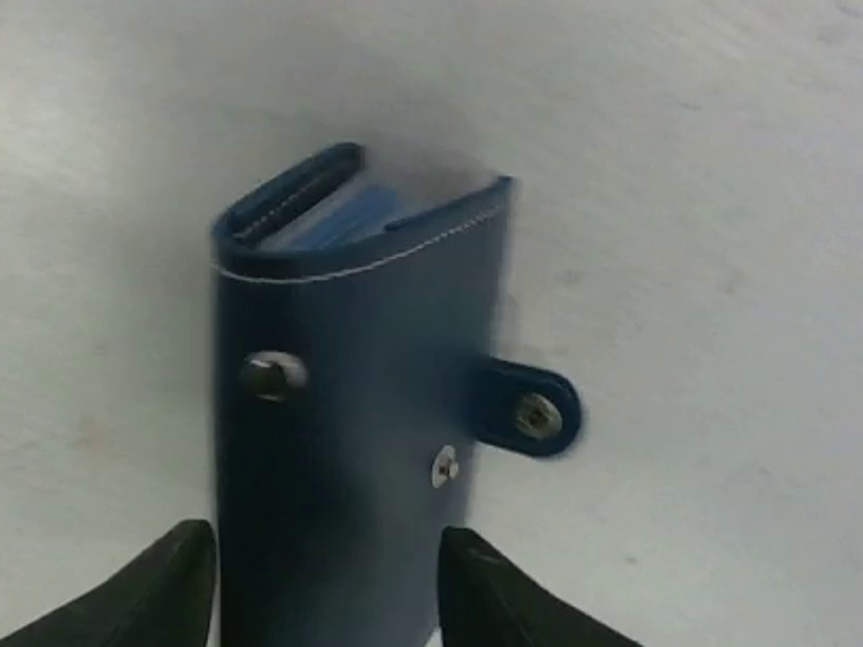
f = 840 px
1. Is 3 cm more than the distance from the fingertips to the card holder at 348,480? True or false?
true
